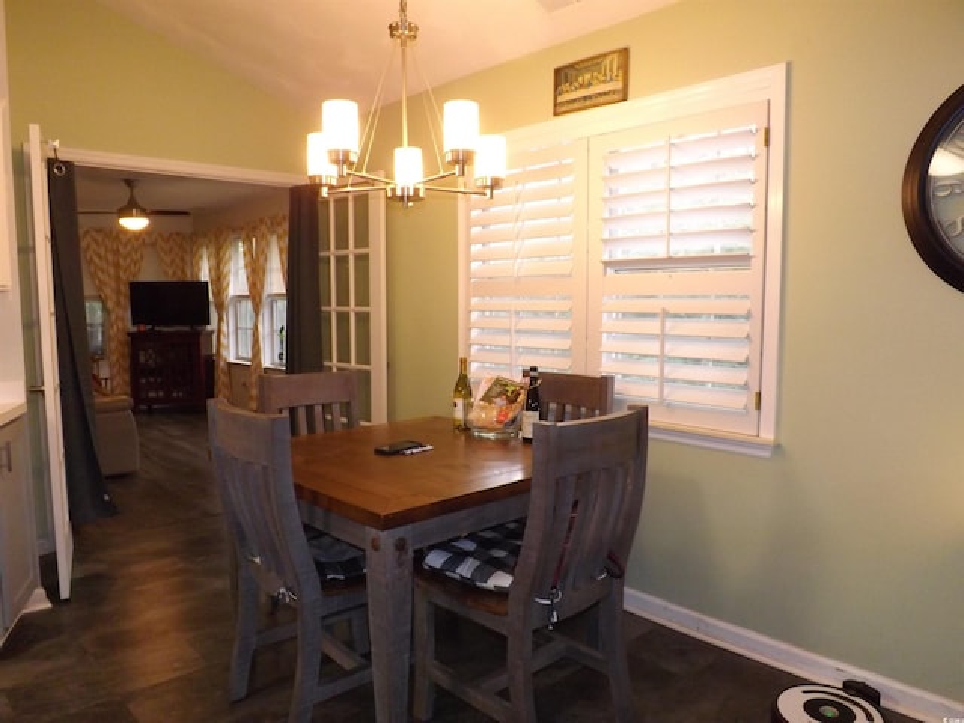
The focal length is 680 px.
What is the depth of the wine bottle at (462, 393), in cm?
267.6
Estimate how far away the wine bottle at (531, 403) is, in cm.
255.3
